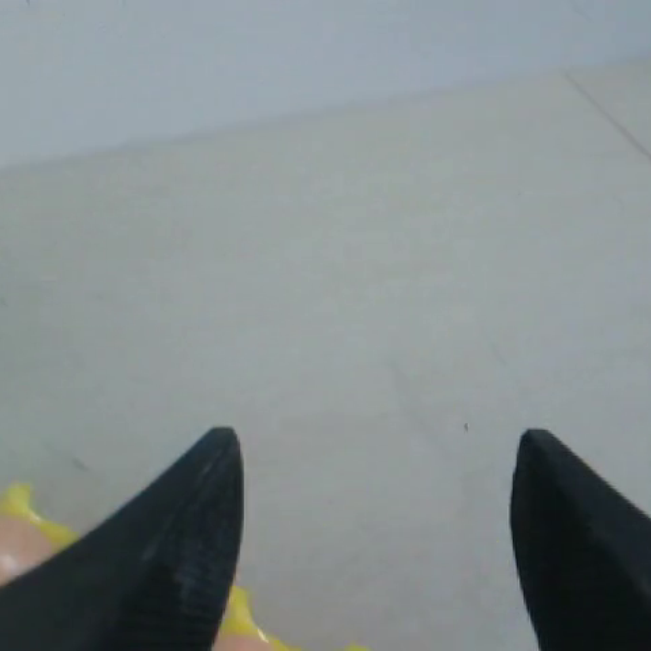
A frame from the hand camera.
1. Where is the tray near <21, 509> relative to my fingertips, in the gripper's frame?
13.5 cm left, 9.0 cm down, 10.9 cm forward
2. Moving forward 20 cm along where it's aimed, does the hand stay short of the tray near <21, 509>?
No
